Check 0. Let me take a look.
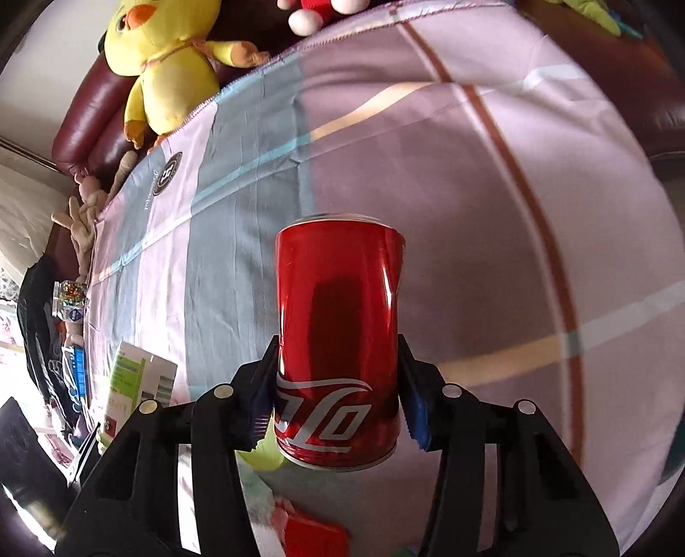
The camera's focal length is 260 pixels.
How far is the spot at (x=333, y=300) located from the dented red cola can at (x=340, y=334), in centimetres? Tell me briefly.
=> About 1.1 centimeters, straight-line.
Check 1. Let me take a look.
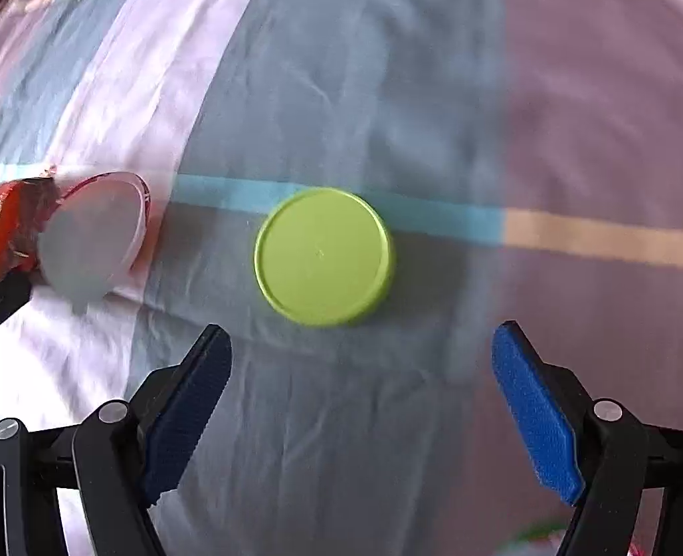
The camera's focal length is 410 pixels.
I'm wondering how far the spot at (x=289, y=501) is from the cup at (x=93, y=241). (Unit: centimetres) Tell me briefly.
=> Around 14.6 centimeters, point to point.
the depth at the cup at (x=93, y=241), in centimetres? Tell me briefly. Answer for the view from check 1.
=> Approximately 17.0 centimeters.
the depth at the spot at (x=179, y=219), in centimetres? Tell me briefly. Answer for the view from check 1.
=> Depth: 18.5 centimeters.
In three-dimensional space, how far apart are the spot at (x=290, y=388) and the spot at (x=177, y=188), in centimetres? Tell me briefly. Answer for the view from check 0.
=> Somewhere around 33.6 centimeters.
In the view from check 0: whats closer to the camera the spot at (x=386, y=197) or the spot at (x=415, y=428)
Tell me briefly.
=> the spot at (x=415, y=428)
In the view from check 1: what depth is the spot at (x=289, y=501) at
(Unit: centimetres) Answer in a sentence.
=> The camera is 15.2 centimeters from the spot at (x=289, y=501).
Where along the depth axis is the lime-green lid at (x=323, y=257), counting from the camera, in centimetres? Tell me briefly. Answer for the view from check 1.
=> Roughly 15.5 centimeters from the viewpoint.
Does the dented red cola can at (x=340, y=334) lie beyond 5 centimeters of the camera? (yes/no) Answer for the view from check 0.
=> yes
